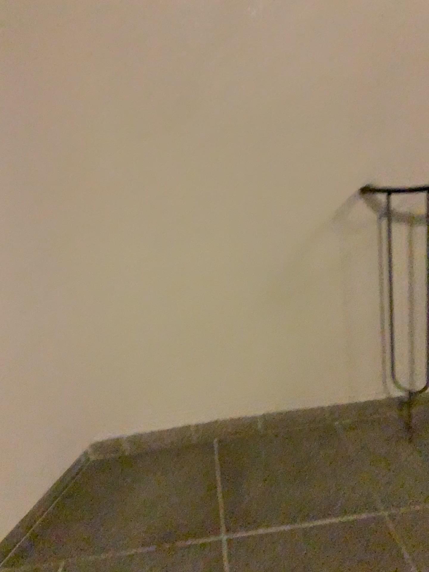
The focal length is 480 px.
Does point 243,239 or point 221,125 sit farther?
point 243,239

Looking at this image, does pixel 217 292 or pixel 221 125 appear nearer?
pixel 221 125

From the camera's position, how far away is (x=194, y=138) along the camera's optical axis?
182 cm

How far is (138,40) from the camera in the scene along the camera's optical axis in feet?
5.60

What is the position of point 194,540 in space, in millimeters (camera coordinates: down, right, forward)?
(870, -64, 1585)

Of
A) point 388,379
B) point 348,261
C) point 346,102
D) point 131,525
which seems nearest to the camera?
point 131,525

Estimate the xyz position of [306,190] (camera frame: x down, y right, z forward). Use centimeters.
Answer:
(-36, 37, 189)

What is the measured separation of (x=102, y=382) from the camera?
2088 mm

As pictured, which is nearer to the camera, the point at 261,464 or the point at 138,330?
the point at 261,464

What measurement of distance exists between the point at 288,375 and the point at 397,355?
1.62 feet

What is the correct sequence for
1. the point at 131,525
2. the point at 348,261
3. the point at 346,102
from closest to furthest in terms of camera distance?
the point at 131,525 < the point at 346,102 < the point at 348,261

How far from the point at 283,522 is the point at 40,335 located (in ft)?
3.66

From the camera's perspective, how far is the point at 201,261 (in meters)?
1.96

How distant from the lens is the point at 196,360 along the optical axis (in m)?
2.09

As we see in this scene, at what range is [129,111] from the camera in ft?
5.82

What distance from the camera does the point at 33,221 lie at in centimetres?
181

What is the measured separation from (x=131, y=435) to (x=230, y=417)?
0.45m

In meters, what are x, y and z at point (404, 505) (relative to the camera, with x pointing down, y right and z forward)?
(0.77, 0.65, 1.62)

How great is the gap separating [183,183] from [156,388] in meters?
0.91

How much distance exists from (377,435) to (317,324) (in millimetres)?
520

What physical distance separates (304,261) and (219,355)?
1.80ft

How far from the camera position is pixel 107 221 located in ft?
6.20

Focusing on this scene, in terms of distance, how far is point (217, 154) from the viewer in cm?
184
